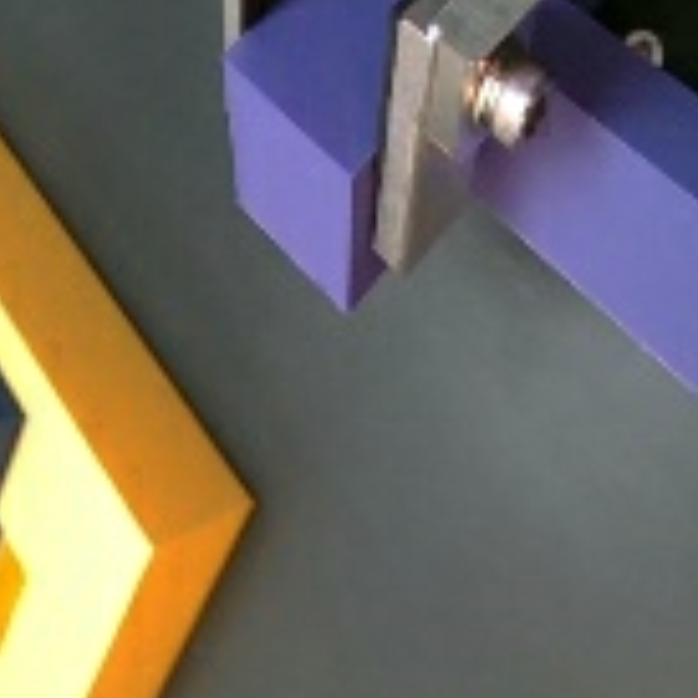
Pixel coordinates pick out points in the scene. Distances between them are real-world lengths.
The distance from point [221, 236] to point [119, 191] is 5.2 cm.
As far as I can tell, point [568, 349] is 22.2 cm from the camera.
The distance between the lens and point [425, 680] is 25.1 cm.
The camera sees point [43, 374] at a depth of 25.2 cm.
